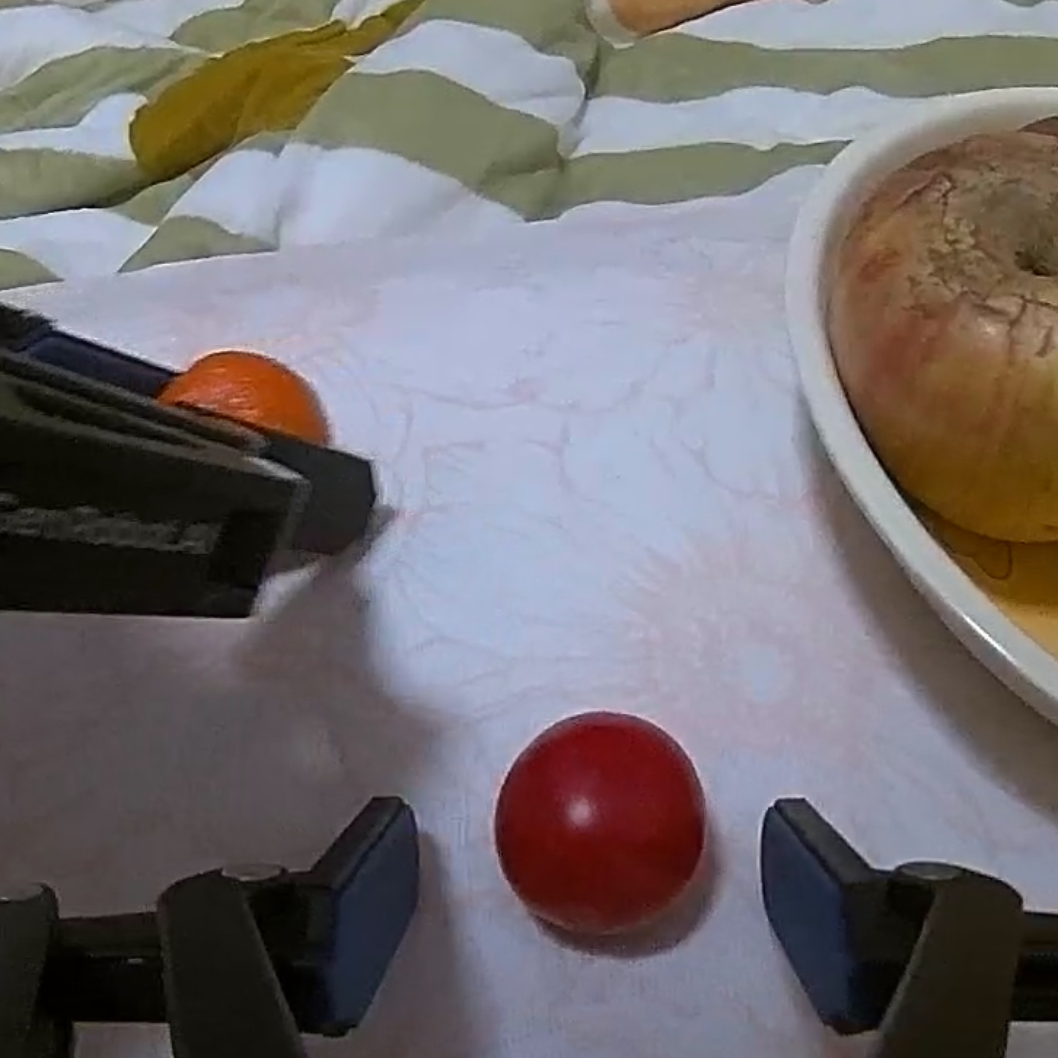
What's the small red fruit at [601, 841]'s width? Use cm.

About 3.1 centimetres.

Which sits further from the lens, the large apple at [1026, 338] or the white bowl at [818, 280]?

The white bowl is the farther one.

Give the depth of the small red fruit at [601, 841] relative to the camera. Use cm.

Somewhere near 14.6 centimetres.

